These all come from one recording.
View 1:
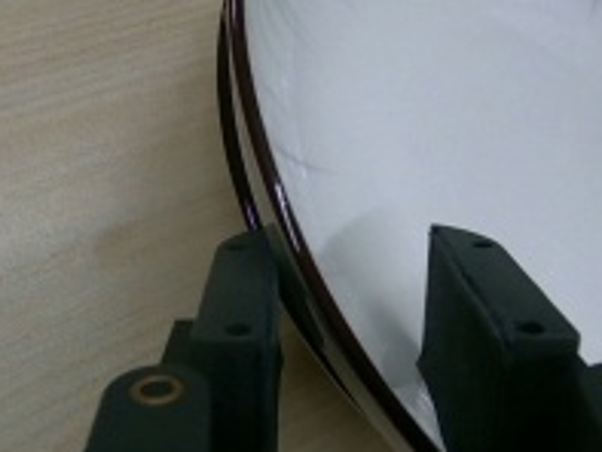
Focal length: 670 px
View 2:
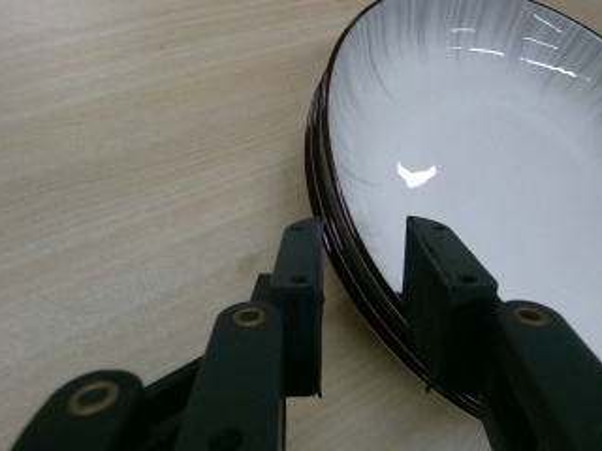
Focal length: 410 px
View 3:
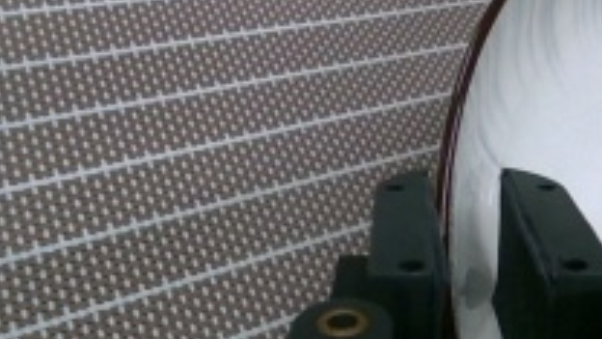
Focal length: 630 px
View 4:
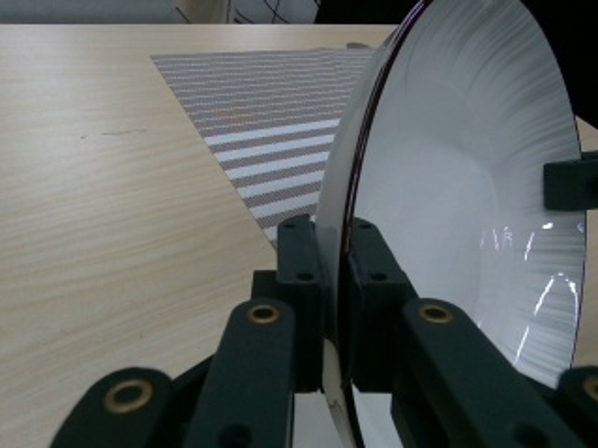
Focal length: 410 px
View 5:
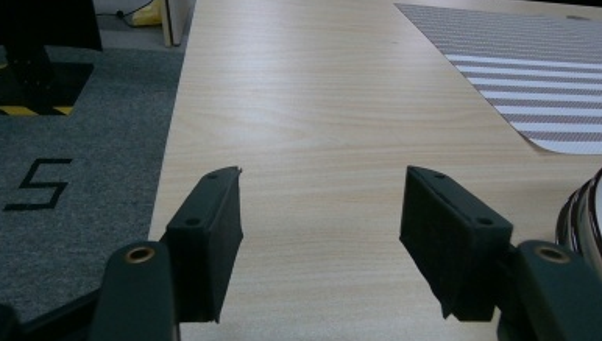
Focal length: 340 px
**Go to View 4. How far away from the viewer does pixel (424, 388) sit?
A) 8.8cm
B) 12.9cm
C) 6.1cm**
C

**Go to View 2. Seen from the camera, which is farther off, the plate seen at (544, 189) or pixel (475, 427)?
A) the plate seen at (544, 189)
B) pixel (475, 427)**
A

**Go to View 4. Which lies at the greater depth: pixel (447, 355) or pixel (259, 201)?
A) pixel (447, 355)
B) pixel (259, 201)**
B

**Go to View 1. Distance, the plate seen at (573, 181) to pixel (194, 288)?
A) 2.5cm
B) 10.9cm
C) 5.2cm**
B

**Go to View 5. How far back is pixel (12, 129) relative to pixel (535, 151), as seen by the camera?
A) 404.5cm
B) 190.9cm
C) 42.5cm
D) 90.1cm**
D

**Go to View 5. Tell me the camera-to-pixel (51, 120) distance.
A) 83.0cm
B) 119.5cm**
B

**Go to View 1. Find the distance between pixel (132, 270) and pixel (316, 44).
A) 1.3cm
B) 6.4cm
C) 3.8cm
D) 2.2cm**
B

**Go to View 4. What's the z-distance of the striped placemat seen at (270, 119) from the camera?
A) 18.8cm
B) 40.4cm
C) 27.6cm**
B

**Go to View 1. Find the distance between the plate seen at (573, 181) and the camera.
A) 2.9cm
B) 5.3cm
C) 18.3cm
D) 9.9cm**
C

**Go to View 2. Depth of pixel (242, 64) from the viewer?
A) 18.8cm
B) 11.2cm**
A

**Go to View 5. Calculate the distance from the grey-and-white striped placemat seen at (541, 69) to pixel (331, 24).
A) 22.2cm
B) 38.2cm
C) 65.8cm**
A

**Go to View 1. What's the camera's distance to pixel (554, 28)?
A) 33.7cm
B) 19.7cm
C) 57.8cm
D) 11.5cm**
B

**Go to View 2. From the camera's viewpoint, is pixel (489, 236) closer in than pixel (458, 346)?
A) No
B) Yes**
A

